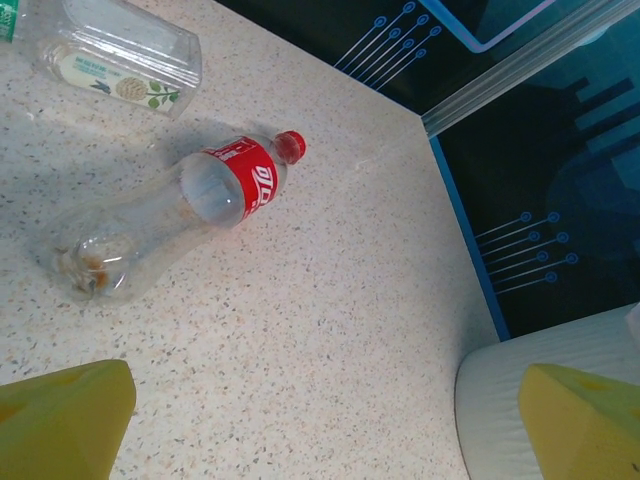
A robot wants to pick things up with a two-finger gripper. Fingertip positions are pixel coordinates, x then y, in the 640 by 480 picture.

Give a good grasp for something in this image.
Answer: [[155, 159], [220, 249]]

